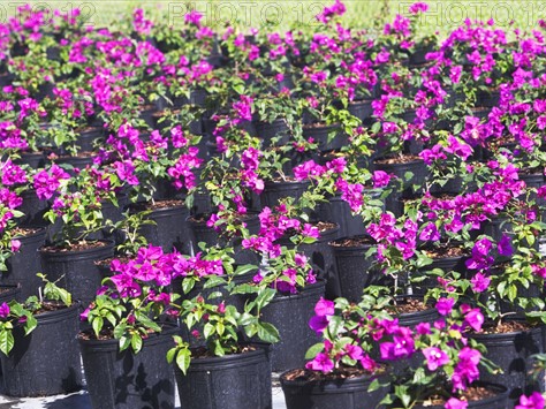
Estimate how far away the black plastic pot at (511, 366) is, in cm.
494.9
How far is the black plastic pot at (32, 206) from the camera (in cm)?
878.9
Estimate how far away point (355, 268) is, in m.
6.750
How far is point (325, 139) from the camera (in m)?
9.773
